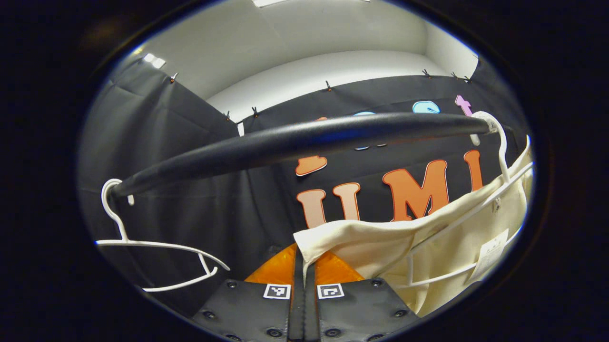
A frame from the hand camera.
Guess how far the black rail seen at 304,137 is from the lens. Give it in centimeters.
7.6 cm
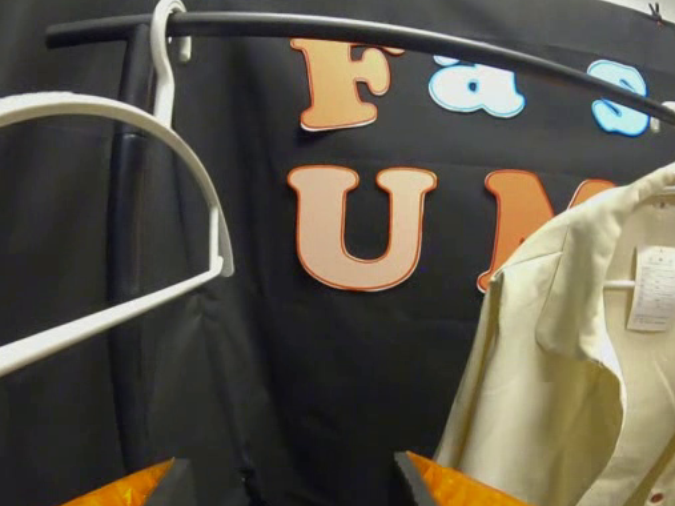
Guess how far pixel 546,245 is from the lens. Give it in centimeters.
36.9 cm
